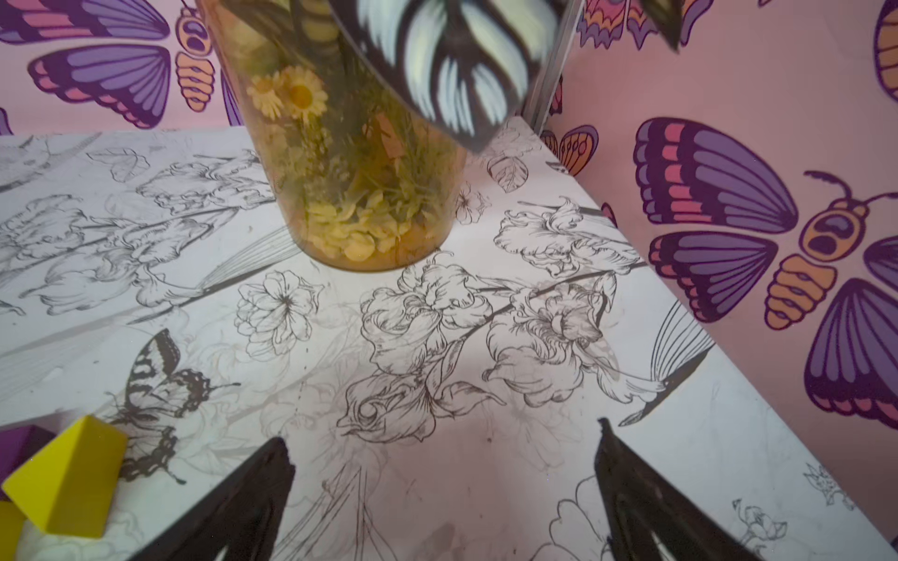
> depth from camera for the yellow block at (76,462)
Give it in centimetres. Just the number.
13.0
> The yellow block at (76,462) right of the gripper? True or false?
false
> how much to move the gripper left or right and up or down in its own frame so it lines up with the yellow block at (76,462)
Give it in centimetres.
left by 15.2, down by 3.5
